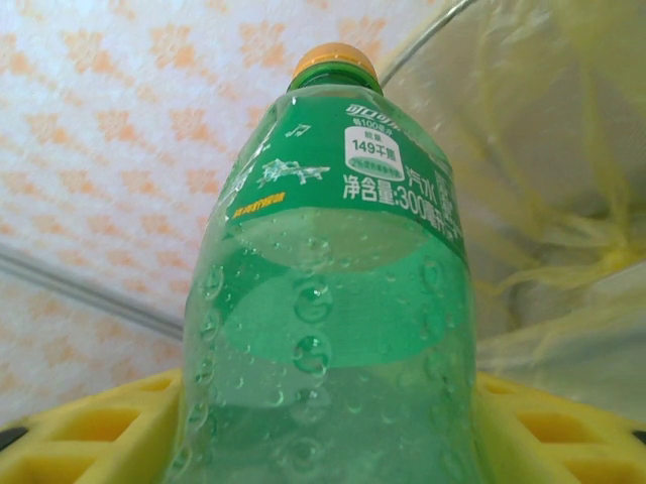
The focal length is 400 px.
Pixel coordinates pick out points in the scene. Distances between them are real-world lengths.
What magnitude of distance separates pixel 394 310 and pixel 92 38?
47.3cm

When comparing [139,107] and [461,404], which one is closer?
[461,404]

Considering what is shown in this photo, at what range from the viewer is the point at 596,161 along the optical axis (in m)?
0.34

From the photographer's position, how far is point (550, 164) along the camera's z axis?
1.158 feet

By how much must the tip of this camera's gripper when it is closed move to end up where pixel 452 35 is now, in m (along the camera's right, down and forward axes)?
(0.092, -0.185, 0.196)

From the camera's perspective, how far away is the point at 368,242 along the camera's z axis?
64 mm

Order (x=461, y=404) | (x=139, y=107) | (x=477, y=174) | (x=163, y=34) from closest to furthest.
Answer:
(x=461, y=404)
(x=477, y=174)
(x=163, y=34)
(x=139, y=107)

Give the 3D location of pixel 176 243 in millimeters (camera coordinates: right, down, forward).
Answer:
(-255, 8, 666)

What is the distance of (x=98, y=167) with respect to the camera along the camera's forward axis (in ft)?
1.77

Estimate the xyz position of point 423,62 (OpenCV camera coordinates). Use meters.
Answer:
(0.074, -0.136, 0.302)

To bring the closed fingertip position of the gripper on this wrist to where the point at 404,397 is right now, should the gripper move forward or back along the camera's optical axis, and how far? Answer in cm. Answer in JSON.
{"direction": "back", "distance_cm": 3.7}

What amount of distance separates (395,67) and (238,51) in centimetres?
18.0

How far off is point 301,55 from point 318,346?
0.40 m

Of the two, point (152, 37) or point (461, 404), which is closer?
point (461, 404)

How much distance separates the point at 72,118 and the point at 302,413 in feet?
1.81

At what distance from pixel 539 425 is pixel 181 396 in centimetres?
6.5

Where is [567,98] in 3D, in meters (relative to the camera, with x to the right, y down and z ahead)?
(0.182, -0.106, 0.296)

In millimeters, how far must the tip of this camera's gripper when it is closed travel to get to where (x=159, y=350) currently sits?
876

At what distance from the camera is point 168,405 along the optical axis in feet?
0.23

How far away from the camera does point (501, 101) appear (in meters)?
0.32

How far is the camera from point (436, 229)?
7.2cm

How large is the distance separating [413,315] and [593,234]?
42.0 centimetres

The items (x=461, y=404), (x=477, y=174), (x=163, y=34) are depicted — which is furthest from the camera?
(x=163, y=34)

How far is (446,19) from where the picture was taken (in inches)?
11.22

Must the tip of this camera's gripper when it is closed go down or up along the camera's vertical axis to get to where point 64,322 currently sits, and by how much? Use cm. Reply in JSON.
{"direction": "down", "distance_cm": 12.5}

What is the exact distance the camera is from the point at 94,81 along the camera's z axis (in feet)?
1.43

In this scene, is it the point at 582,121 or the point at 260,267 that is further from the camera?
the point at 582,121
